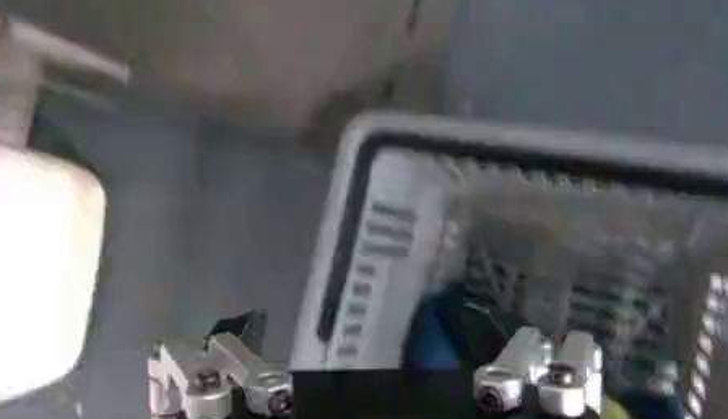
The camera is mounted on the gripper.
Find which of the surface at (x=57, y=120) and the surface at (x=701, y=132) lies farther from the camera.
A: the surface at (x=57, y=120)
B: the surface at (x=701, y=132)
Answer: A: the surface at (x=57, y=120)
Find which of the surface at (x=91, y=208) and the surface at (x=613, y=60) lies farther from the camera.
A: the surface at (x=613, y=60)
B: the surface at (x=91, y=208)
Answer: B: the surface at (x=91, y=208)
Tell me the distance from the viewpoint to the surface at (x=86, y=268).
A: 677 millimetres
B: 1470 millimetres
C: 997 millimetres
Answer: A: 677 millimetres
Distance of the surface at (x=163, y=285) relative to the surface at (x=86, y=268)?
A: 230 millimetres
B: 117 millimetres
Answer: B: 117 millimetres
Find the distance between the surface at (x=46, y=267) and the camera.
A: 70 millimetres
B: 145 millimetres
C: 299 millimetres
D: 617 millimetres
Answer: D: 617 millimetres
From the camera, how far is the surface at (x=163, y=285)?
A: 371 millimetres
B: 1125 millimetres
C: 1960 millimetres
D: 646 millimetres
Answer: D: 646 millimetres
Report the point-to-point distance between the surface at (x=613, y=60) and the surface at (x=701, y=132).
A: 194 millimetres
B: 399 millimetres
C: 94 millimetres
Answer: C: 94 millimetres
